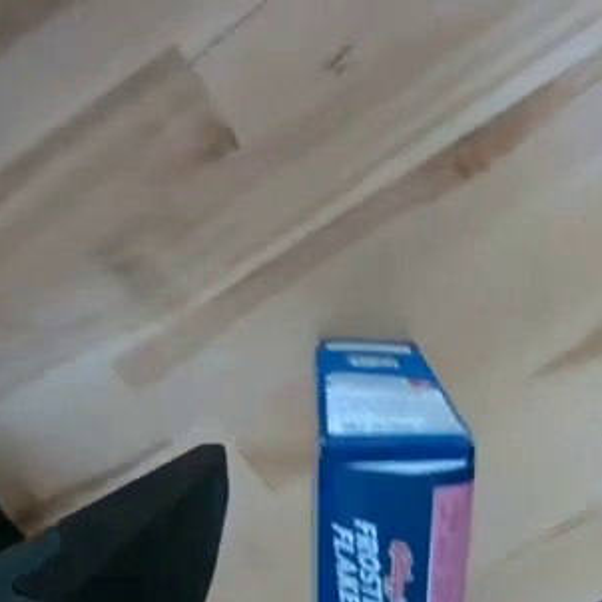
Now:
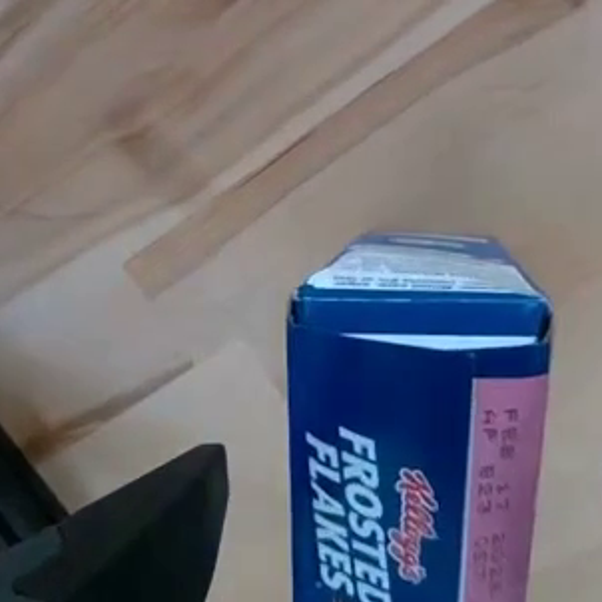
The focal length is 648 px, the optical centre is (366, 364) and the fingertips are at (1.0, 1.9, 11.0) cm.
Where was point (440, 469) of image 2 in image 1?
[415, 540]
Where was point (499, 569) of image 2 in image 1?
[448, 596]
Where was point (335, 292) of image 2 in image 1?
[347, 437]
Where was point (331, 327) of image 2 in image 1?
[345, 460]
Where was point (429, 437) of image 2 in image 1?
[408, 522]
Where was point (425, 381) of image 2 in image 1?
[405, 491]
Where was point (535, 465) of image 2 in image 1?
[467, 535]
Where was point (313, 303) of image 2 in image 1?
[335, 446]
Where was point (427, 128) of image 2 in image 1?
[362, 258]
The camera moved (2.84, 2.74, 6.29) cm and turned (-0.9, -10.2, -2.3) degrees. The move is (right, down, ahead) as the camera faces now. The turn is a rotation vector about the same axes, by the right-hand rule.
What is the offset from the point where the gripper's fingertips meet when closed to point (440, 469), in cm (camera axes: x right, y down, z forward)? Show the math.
In image 1: (415, 540)
Lens distortion: small
Without the rotation = (415, 540) rotated by (0.9, 10.2, 2.3) degrees = (526, 538)
Shift in x = 526 - 440 = 86 px
Pixels from centre = 526 - 366 = 160 px
Depth = (focal length * move right - pixels from centre * move ahead) / shift = (648 * 2.84 - 160 * 6.29) / 86 = (1840.32 - 1006.4) / 86 = 833.92 / 86 = 9.7 cm
Right of the camera = (x - centre x) * depth / focal length = (440 - 366) * 9.7 / 648 = 1.1 cm
Down from the camera = (y - centre y) * depth / focal length = (469 - 364) * 9.7 / 648 = 1.6 cm
From the fingertips = (right, down, depth) - fingertips = (1.1, 1.6, 9.7) - (1.0, 1.9, 11.0) = (0.1, -0.3, -1.3) cm
Between the fingers? yes
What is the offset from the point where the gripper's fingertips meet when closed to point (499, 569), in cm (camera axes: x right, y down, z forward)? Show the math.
In image 1: (448, 596)
Lens distortion: small
Without the rotation = (448, 596) rotated by (0.9, 10.2, 2.3) degrees = (559, 599)
Shift in x = 559 - 499 = 60 px
Pixels from centre = 559 - 366 = 193 px
Depth = (focal length * move right - pixels from centre * move ahead) / shift = (648 * 2.84 - 193 * 6.29) / 60 = (1840.32 - 1213.97) / 60 = 626.35 / 60 = 10.4 cm
Right of the camera = (x - centre x) * depth / focal length = (499 - 366) * 10.4 / 648 = 2.1 cm
Down from the camera = (y - centre y) * depth / focal length = (569 - 364) * 10.4 / 648 = 3.3 cm
From the fingertips = (right, down, depth) - fingertips = (2.1, 3.3, 10.4) - (1.0, 1.9, 11.0) = (1.1, 1.4, -0.6) cm
Between the fingers? maybe
